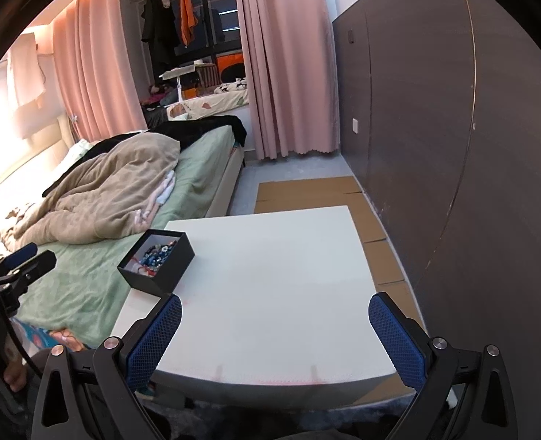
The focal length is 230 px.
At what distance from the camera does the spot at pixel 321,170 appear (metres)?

1.658

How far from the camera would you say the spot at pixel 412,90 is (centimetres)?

59.4

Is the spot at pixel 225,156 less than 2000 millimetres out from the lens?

yep

